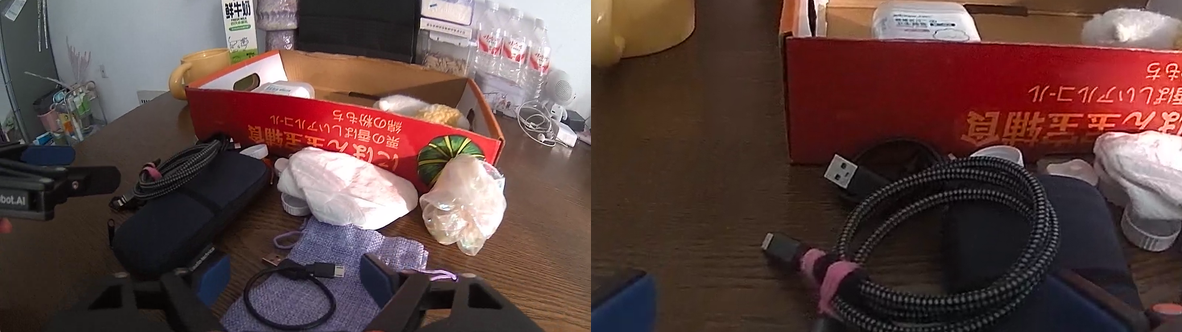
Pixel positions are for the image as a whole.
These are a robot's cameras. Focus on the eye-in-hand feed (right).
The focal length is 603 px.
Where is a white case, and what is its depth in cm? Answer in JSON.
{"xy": [925, 21], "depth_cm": 35.3}
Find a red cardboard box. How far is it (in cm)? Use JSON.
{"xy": [1046, 106], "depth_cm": 28.6}
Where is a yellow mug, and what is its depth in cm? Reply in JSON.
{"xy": [631, 5], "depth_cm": 38.7}
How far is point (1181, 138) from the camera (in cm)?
29.6
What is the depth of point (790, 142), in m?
0.296
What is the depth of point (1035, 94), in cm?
28.1
